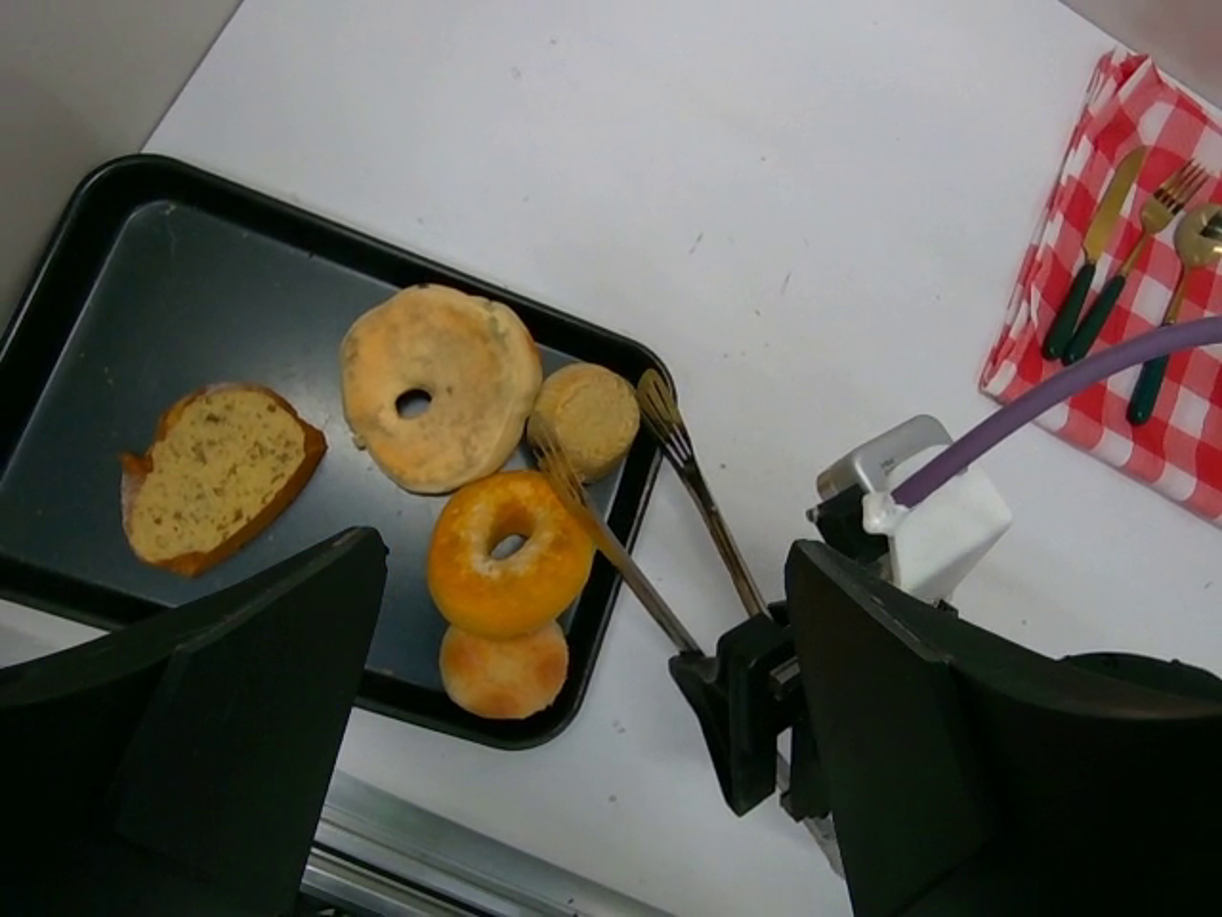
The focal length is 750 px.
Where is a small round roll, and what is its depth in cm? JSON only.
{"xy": [585, 419], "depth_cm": 40.6}
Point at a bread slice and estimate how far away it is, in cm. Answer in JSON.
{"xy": [214, 472], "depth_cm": 38.1}
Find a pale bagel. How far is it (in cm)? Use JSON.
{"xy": [440, 384], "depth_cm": 39.2}
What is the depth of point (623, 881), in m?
0.42
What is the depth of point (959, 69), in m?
0.53
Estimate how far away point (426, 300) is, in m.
0.39
